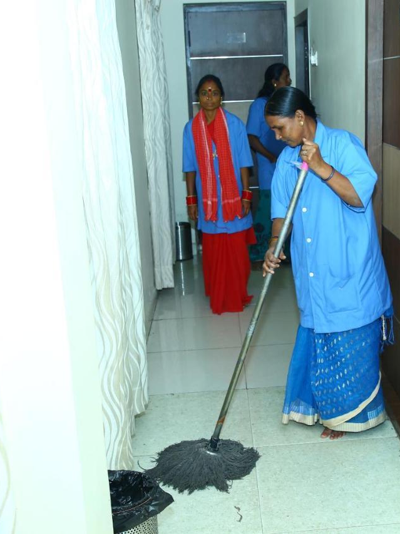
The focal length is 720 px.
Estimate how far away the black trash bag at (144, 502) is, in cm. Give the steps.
Opposite edges: (110, 501), (173, 501)
Physical span ≈ 18.0 cm
Span in the image = 173 − 110 = 63 px
Distance from the camera = focal length × physical span / span in the image = 720 × 18.0 / 63 = 205.7 cm
